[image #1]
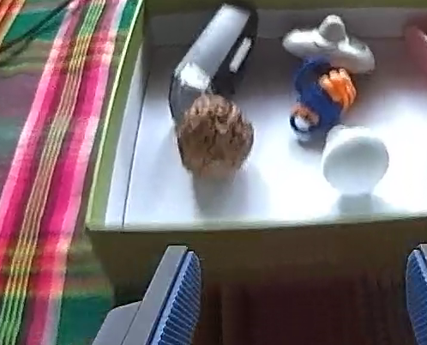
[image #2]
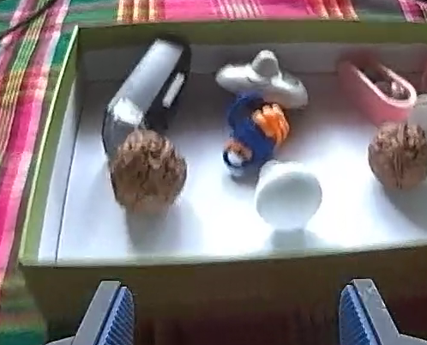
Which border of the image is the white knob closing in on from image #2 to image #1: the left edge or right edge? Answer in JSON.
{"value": "right edge"}
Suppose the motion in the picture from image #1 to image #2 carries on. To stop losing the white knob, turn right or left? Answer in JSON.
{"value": "left"}
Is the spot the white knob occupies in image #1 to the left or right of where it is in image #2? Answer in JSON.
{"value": "right"}
